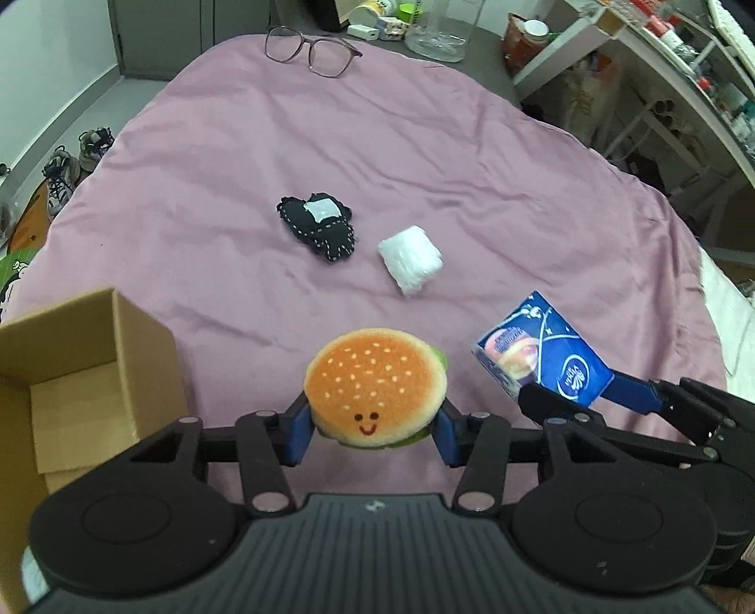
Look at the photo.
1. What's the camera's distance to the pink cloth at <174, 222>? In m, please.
0.255 m
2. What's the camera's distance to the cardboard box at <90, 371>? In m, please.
0.194 m
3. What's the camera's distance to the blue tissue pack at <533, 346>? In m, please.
0.171 m
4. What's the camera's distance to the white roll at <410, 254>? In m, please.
0.258 m
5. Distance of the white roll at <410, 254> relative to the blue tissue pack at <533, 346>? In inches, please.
4.7 in
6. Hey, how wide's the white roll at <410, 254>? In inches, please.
1.6 in
